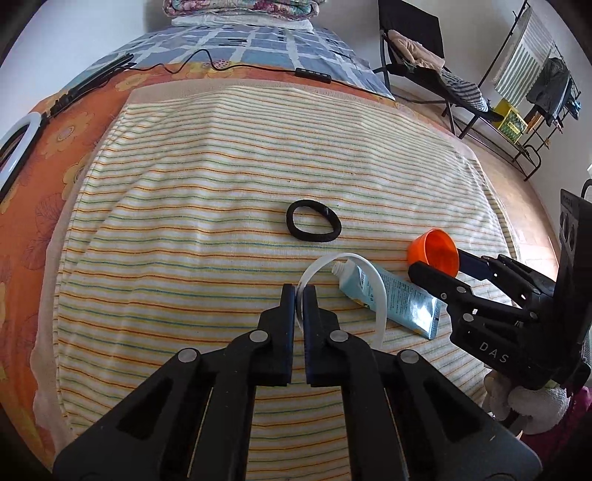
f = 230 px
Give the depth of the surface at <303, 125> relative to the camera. Its depth is about 9.0 in.
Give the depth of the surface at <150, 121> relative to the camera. Its depth is about 7.5 in.
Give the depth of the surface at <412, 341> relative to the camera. Its depth is about 5.7 in.
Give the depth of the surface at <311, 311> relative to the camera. Its depth is about 3.9 in.
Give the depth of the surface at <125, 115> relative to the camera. Its depth is about 7.4 in.
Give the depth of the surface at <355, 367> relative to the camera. Its depth is about 2.5 in.
